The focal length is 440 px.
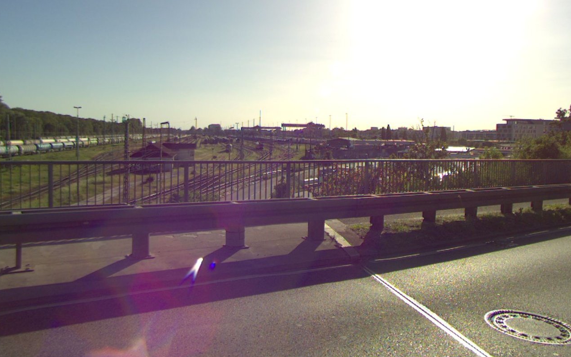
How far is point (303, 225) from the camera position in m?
7.50

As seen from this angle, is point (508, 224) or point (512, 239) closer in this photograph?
point (512, 239)

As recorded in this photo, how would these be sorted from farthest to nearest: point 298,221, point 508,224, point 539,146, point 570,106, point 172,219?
1. point 570,106
2. point 539,146
3. point 508,224
4. point 298,221
5. point 172,219

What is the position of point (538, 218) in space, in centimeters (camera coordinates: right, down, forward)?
(536, 81, 941)

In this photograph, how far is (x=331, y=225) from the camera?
760cm

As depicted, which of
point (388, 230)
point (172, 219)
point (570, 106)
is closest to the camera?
point (172, 219)

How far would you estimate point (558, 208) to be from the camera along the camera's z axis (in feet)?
33.9

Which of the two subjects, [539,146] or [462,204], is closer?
[462,204]

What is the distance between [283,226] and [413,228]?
2214 millimetres

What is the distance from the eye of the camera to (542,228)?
28.9 ft

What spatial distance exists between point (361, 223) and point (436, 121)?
14610 mm

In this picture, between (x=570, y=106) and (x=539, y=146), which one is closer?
(x=539, y=146)

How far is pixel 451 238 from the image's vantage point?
7.64 metres

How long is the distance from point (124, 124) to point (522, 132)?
1725 inches

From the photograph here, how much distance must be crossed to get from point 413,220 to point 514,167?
32.3 feet

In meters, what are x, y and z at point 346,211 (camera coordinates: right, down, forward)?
(0.96, 0.48, 6.93)

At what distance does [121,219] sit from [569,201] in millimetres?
11040

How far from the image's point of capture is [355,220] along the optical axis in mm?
7885

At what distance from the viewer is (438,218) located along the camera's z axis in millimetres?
8163

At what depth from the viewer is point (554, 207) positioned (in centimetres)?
1007

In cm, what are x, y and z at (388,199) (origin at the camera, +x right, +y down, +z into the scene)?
(175, 34, 747)

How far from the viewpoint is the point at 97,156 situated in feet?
25.4

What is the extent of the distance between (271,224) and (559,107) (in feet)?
170
